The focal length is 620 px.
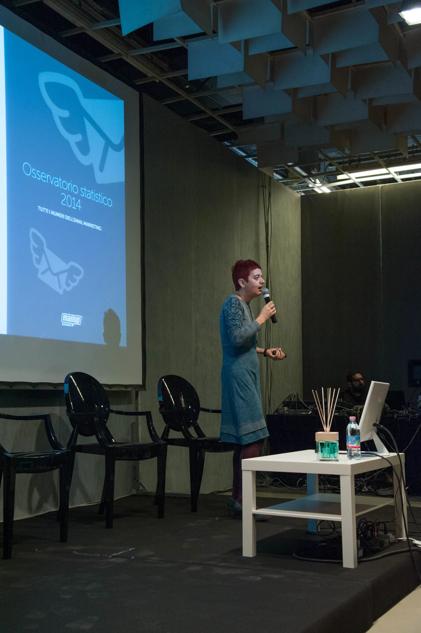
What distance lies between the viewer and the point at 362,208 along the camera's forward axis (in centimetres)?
789

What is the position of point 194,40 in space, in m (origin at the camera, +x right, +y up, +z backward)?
(-0.12, 2.00, -4.52)

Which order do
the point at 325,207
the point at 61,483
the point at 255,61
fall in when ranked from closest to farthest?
the point at 61,483, the point at 255,61, the point at 325,207

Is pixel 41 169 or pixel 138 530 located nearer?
pixel 138 530

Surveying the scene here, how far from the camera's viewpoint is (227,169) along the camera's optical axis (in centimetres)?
651

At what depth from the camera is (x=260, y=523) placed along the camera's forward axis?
11.2 feet

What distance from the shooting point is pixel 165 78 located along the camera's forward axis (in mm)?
5266

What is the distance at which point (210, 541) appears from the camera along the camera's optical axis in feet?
9.74

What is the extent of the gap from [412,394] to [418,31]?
415 centimetres

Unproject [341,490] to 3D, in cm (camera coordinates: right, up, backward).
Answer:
(51, -68, -243)

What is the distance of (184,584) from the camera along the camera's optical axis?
2.22 meters

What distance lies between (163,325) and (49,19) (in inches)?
97.4

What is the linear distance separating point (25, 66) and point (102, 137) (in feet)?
2.68

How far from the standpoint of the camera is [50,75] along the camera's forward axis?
13.4 feet

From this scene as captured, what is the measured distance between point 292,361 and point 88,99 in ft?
14.3

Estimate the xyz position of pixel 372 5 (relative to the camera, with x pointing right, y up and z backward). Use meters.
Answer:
(0.99, 1.90, -3.79)

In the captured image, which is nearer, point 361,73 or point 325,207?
point 361,73

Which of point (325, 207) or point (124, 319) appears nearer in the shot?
point (124, 319)

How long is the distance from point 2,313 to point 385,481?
137 inches

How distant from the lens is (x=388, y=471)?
205 inches

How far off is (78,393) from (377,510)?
6.59 ft

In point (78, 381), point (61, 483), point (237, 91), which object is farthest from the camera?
point (237, 91)

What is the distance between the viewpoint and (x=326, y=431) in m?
2.71
